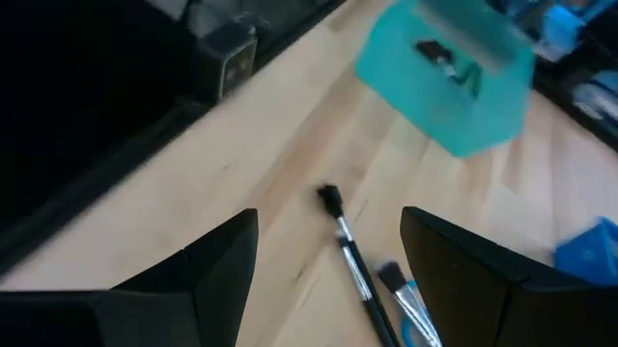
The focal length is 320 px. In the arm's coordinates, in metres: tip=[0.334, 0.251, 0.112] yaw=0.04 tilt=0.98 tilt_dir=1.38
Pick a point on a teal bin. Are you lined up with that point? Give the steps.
Teal bin: at (444, 92)
Spot straight below the gripper: (263, 298)
Error right in the picture ≈ 0.157 m
Error up in the picture ≈ 0.195 m
Picture right, in the arm's axes = (cos(yaw), sin(yaw)) = (cos(0.04), sin(0.04)) = (0.999, 0.040)
Picture up, in the arm's axes = (-sin(yaw), cos(yaw)) = (-0.040, 0.999)
Move = error right × picture right + error up × picture up = 0.157 × (0.999, 0.040) + 0.195 × (-0.040, 0.999) = (0.149, 0.201) m
New position = tip + move = (0.334, 0.251) + (0.149, 0.201) = (0.483, 0.452) m
Distance to move = √(0.149² + 0.201²) = 0.250 m
Lined up (within 0.02 m)? 0.250 ≥ 0.02, so no
